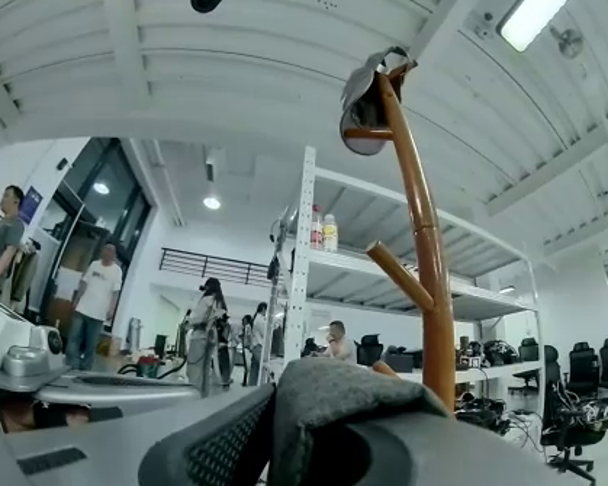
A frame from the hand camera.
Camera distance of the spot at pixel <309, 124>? Estimated at 1.854 meters.
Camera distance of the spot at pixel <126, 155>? Estimated at 3.950 meters.
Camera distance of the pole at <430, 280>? Estimated at 0.212 meters.
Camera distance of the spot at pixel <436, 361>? Estimated at 0.178 meters.
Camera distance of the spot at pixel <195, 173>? Estimated at 4.893 meters.
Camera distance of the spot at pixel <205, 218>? Estimated at 6.397 meters.
